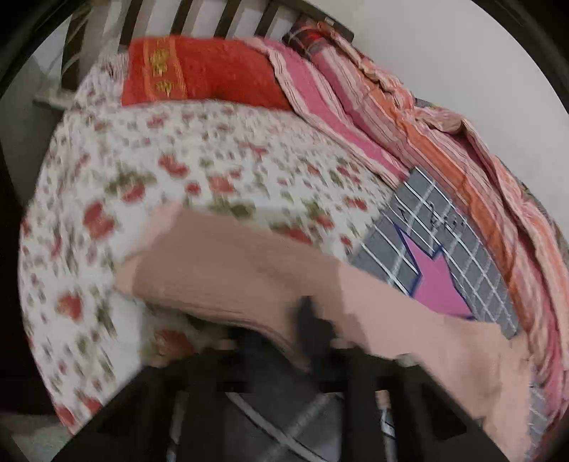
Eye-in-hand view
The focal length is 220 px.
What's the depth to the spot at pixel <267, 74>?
about 32.0 centimetres
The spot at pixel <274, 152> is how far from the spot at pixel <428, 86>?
about 68.6 centimetres
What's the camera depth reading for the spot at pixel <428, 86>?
about 44.5 centimetres
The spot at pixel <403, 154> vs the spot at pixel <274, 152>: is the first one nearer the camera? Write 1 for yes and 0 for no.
0
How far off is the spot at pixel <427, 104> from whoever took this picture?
about 38.9 centimetres
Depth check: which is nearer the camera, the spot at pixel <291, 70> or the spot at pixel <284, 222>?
the spot at pixel <284, 222>
